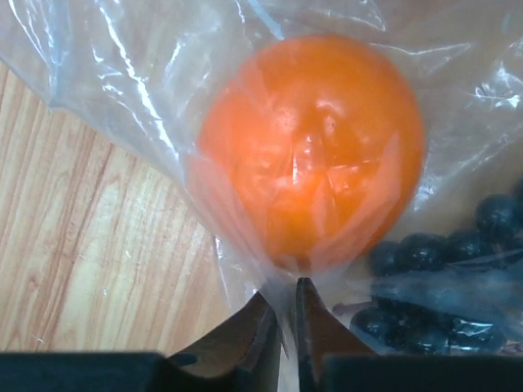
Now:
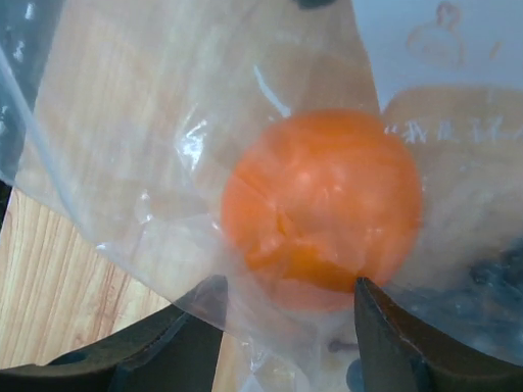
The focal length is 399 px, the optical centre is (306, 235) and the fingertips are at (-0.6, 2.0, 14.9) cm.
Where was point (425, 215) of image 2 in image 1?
[427, 153]
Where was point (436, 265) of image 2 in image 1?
[441, 205]
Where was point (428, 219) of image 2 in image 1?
[430, 157]
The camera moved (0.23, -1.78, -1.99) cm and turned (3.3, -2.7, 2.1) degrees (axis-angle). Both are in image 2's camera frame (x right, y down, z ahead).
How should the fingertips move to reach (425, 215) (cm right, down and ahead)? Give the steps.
Same point in image 1: (427, 153)
Lens distortion: small
With the camera's turn undone = (427, 153) rotated by (-3.3, 2.7, -2.1) degrees = (444, 171)
Parallax in y = 171 - 215 = -44 px
Pixels from centre = 171 - 235 = -64 px
Depth = (focal length * move down - pixels from centre * move ahead) / parallax = (399 * (-1.78) - (-64) * (-1.99)) / (-44) = (-710.22 - 127.36) / (-44) = -837.58 / (-44) = 19.0 cm
Right of the camera = (x - centre x) * depth / focal length = (425 - 306) * 19.0 / 399 = 5.7 cm
Down from the camera = (y - centre y) * depth / focal length = (215 - 235) * 19.0 / 399 = -1.0 cm
Offset = (right, down, depth) - fingertips = (5.7, -1.0, 19.0) - (-0.6, 2.0, 14.9) = (6.3, -3.0, 4.1) cm
Would closing now pinch that exact spot? no
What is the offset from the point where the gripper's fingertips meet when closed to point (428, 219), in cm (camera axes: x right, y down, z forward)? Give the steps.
Same point in image 1: (430, 157)
Lens distortion: small
With the camera's turn undone = (430, 157) rotated by (-3.3, 2.7, -2.1) degrees = (447, 175)
Parallax in y = 175 - 219 = -44 px
Pixels from centre = 175 - 235 = -60 px
Depth = (focal length * move down - pixels from centre * move ahead) / parallax = (399 * (-1.78) - (-60) * (-1.99)) / (-44) = (-710.22 - 119.4) / (-44) = -829.62 / (-44) = 18.9 cm
Right of the camera = (x - centre x) * depth / focal length = (428 - 306) * 18.9 / 399 = 5.8 cm
Down from the camera = (y - centre y) * depth / focal length = (219 - 235) * 18.9 / 399 = -0.8 cm
Offset = (right, down, depth) - fingertips = (5.8, -0.8, 18.9) - (-0.6, 2.0, 14.9) = (6.4, -2.8, 4.0) cm
Would closing now pinch that exact spot? no
